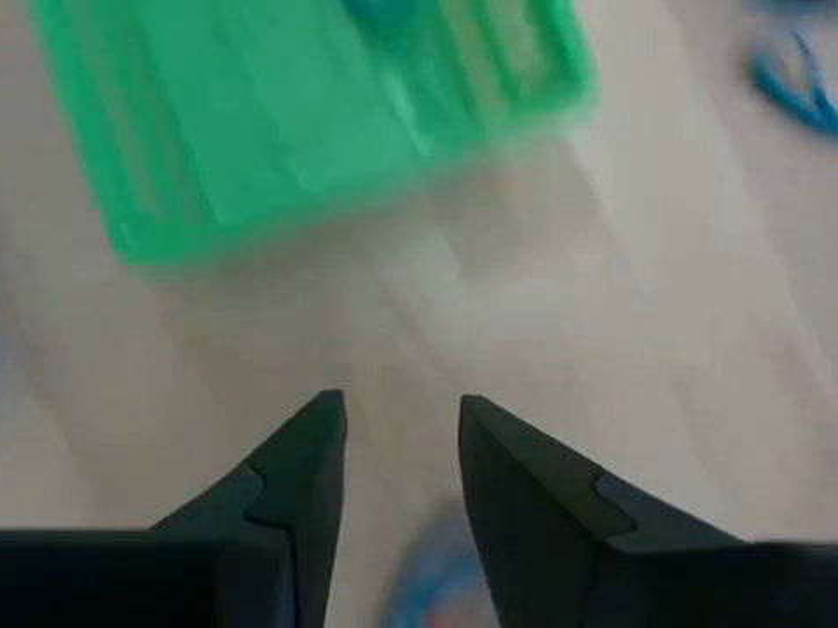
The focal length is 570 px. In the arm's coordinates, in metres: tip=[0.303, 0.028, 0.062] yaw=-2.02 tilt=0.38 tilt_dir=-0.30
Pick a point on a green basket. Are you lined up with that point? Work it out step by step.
Green basket: pixel (259, 107)
Where the gripper would land: (401, 375)
Error right in the picture ≈ -0.046 m
Error up in the picture ≈ 0.086 m
Picture right, in the arm's axes = (cos(yaw), sin(yaw)) = (cos(-2.02), sin(-2.02)) = (-0.434, -0.901)
Picture up, in the arm's axes = (-sin(yaw), cos(yaw)) = (0.901, -0.434)
Move = error right × picture right + error up × picture up = -0.046 × (-0.434, -0.901) + 0.086 × (0.901, -0.434) = (0.097, 0.004) m
Target = tip + move = (0.303, 0.028) + (0.097, 0.004) = (0.400, 0.032) m
Distance to move = √(0.097² + 0.004²) = 0.097 m
Lined up (within 0.02 m)? 0.097 ≥ 0.02, so no
